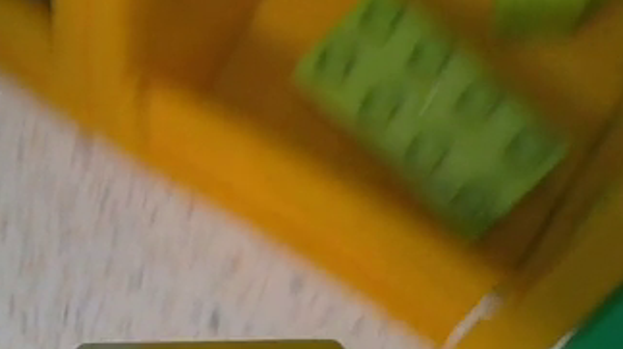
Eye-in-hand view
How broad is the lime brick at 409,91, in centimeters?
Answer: The lime brick at 409,91 has a width of 3.2 cm.
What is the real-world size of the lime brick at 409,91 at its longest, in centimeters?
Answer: Tip to tip, the lime brick at 409,91 measures about 6.1 cm.
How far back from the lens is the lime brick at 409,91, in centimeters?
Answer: The camera sees the lime brick at 409,91 at a depth of 18.6 cm.
